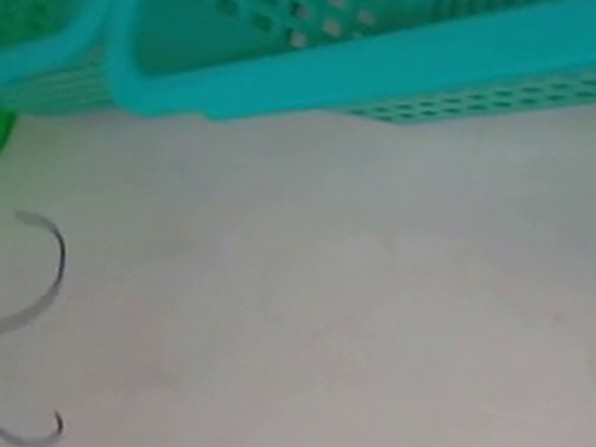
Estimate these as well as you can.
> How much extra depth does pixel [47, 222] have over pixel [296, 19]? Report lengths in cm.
approx. 19.5 cm
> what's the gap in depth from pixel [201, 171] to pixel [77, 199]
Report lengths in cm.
approx. 7.6 cm
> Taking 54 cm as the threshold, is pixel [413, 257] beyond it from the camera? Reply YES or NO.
NO
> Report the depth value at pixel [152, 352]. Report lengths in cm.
approx. 44.1 cm
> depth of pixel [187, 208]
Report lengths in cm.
approx. 45.4 cm
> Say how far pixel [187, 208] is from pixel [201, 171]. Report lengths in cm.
approx. 1.9 cm
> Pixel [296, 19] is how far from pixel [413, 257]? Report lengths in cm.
approx. 9.8 cm
